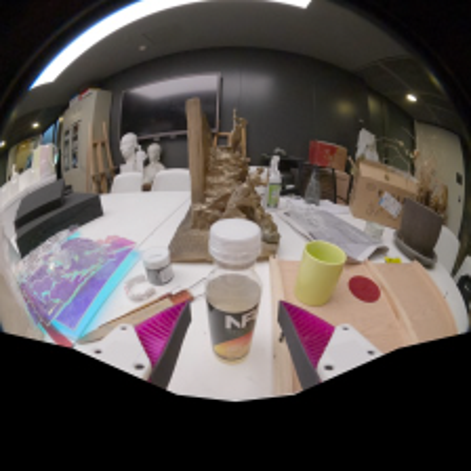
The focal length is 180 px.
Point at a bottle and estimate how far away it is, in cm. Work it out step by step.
Pixel: (232, 289)
Opposite edges: (207, 291), (259, 291)
Apparent size = 259 - 207 = 52 px
Physical size: about 4.3 cm
Depth = focal length * physical size / apparent size = 180 * 4.3 / 52 = 14.9 cm
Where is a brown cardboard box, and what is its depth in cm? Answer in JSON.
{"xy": [371, 179], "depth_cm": 65.9}
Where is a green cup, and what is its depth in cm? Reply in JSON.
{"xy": [320, 268], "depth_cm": 25.9}
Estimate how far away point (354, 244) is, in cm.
47.2
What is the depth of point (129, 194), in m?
1.008
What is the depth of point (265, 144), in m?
2.151
